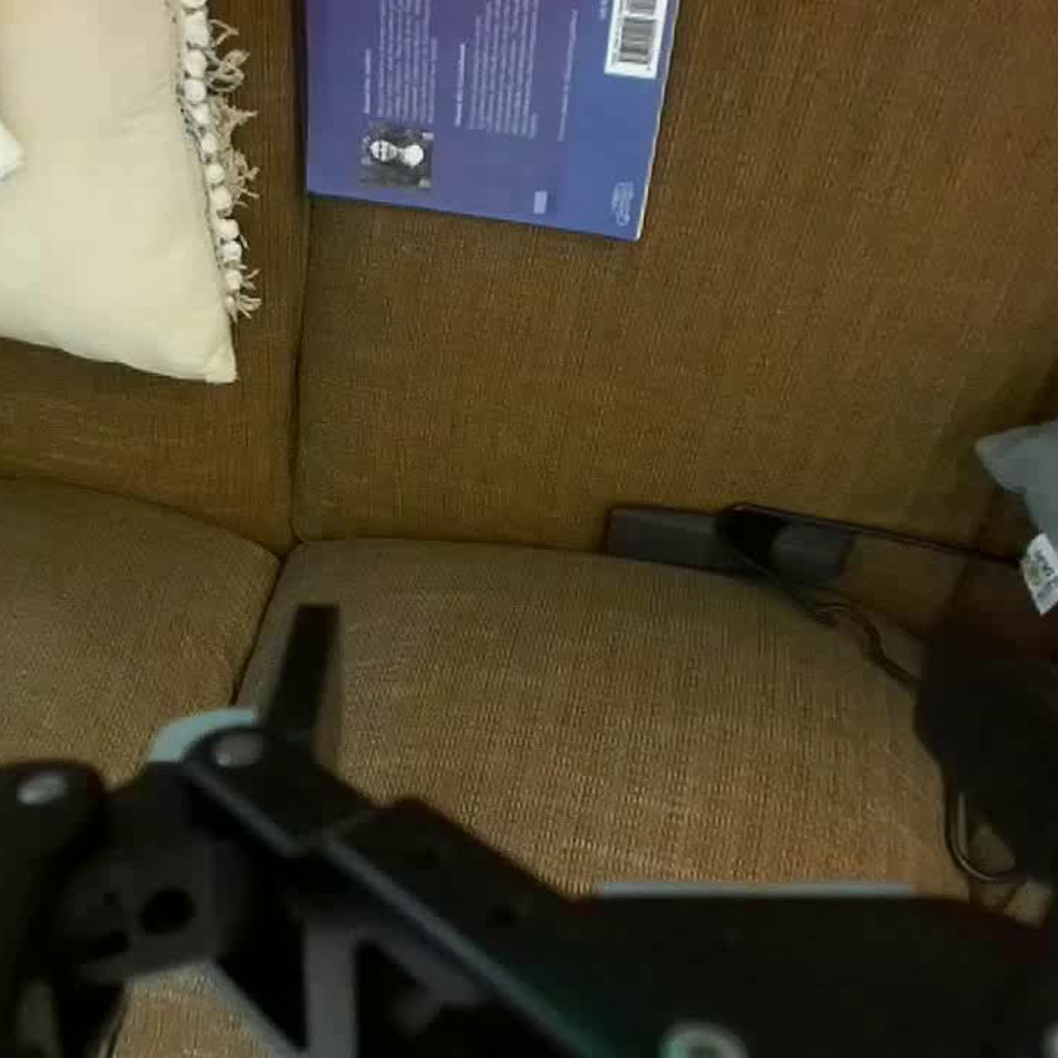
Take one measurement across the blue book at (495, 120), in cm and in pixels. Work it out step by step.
Physical size ≈ 23.3 cm
Edges: (304, 120), (660, 120)
Apparent size = 660 - 304 = 356 px
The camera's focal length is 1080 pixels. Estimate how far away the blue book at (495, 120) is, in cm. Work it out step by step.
Depth = focal length × physical size / apparent size = 1080 × 23.3 / 356 = 70.7 cm
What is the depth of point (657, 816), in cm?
65.9
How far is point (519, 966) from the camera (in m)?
0.08
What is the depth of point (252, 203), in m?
0.75
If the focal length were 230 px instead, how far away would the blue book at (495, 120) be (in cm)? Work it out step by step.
Depth = focal length × physical size / apparent size = 230 × 23.3 / 356 = 15.1 cm
